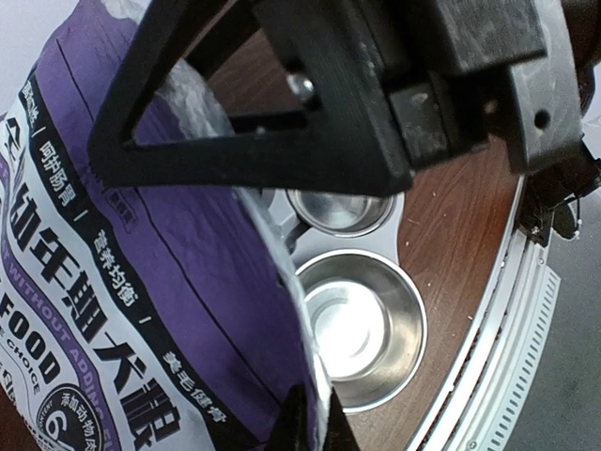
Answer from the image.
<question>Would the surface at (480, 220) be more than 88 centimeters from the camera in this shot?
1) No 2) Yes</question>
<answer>1) No</answer>
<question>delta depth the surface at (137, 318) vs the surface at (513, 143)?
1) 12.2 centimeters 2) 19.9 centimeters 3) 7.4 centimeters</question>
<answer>3) 7.4 centimeters</answer>
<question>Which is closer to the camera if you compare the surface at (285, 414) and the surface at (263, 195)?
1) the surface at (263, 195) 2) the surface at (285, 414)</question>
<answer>2) the surface at (285, 414)</answer>
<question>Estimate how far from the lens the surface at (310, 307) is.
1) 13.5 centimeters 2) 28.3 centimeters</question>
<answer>2) 28.3 centimeters</answer>
